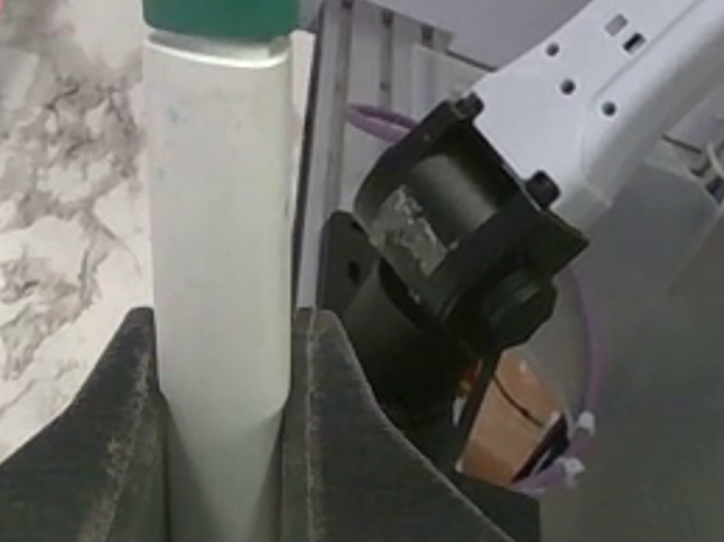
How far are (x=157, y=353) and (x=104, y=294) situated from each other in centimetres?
45.1

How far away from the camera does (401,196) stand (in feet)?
1.616

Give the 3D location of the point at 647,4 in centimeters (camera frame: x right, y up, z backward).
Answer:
(10.8, 10.3, -46.3)

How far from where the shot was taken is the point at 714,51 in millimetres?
458

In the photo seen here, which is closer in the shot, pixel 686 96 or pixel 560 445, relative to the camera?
pixel 686 96

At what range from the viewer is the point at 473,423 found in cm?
57.3

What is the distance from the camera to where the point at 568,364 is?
0.651 meters

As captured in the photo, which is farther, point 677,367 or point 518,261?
point 677,367

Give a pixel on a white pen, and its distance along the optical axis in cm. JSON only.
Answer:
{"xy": [222, 258], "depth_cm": 10.4}

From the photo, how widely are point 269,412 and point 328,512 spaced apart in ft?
0.089

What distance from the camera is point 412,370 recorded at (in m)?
0.540

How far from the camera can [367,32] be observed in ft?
2.597

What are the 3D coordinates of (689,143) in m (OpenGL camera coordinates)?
(0.224, 0.089, -0.843)

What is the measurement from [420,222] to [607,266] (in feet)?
0.868

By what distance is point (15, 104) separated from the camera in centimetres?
60.8

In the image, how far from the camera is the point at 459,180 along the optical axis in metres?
0.483

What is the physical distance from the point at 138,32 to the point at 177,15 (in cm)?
62.0

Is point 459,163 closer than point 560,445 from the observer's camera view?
Yes
